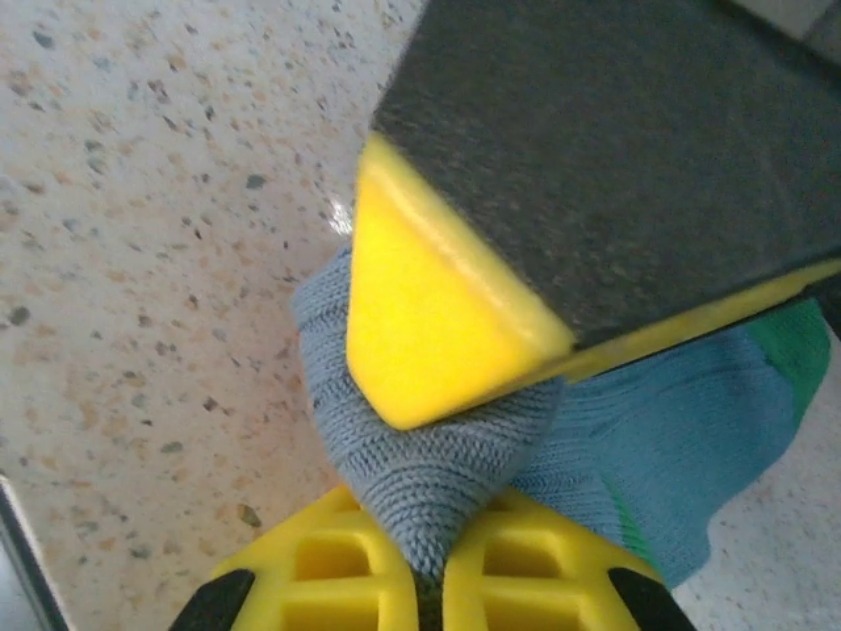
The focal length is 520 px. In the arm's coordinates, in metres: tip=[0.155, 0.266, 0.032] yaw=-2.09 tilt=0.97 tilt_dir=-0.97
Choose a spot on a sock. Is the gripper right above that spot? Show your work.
Sock: pixel (427, 479)
Spot straight below the gripper: (430, 511)
Gap right in the picture ~ -0.014 m
Gap up in the picture ~ 0.004 m
Picture right, in the arm's axes = (cos(yaw), sin(yaw)) = (cos(-2.09), sin(-2.09)) = (-0.496, -0.868)
Picture up, in the arm's axes = (-sin(yaw), cos(yaw)) = (0.868, -0.496)
Move = gap right * picture right + gap up * picture up = -0.014 * (-0.496, -0.868) + 0.004 * (0.868, -0.496) = (0.010, 0.010) m
New position = tip + move = (0.155, 0.266) + (0.010, 0.010) = (0.165, 0.276) m
Distance to move = sqrt(0.010**2 + 0.010**2) = 0.014 m
Lined up (within 0.02 m)? 0.014 < 0.02, so yes
